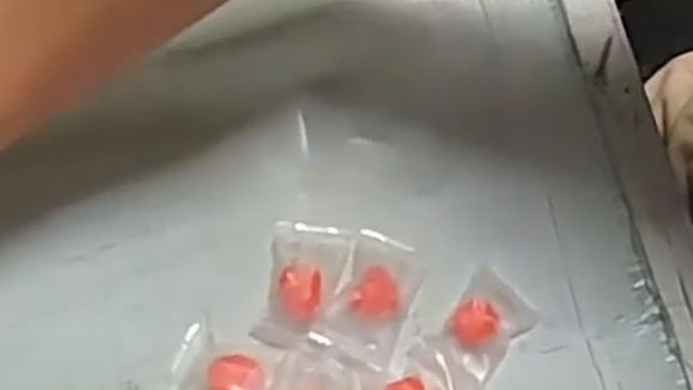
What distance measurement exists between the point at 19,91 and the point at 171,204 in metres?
0.104

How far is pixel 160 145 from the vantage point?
1.358 feet

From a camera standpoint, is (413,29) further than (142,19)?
Yes

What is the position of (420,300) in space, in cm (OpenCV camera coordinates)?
(3.2, 4.5, 39.9)

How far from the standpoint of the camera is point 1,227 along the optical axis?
0.402 metres

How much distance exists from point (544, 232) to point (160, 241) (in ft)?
0.546

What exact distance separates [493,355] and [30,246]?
0.662 ft

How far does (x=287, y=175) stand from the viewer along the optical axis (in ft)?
1.348

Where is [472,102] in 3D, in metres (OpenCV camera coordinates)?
(0.057, -0.042, 0.418)

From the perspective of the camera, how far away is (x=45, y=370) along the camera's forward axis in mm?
394

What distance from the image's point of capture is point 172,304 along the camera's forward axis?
40.0cm

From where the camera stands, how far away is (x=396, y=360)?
39.4cm

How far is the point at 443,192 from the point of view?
1.340ft

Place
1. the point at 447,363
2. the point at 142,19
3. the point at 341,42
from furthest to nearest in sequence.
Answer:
the point at 341,42
the point at 447,363
the point at 142,19

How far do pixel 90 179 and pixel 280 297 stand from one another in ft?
0.329

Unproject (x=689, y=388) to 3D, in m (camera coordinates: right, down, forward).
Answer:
(0.144, 0.081, 0.392)

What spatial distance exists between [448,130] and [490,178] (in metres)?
0.029

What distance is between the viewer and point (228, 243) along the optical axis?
40.6cm

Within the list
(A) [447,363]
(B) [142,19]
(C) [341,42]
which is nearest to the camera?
(B) [142,19]

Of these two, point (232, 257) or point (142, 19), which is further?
point (232, 257)

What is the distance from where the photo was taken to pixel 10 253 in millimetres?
402

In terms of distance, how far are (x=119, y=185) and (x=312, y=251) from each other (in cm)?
9.1

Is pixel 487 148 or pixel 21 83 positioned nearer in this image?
pixel 21 83
